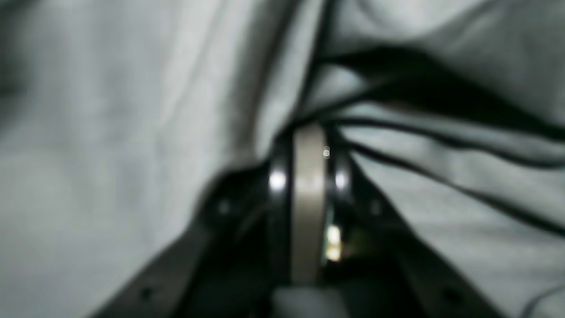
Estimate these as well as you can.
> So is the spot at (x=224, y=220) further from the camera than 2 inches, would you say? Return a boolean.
True
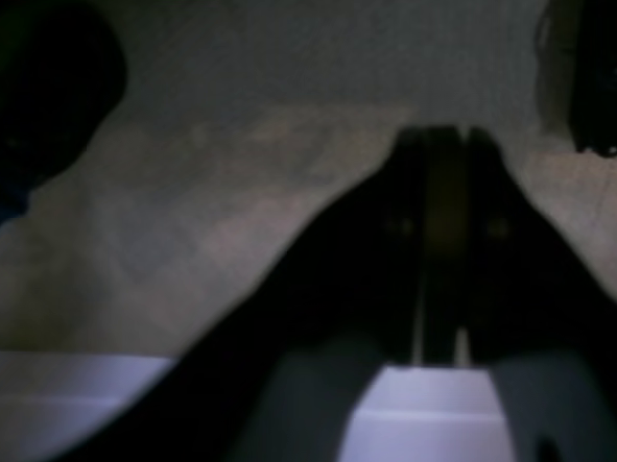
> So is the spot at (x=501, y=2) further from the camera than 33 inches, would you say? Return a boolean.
False
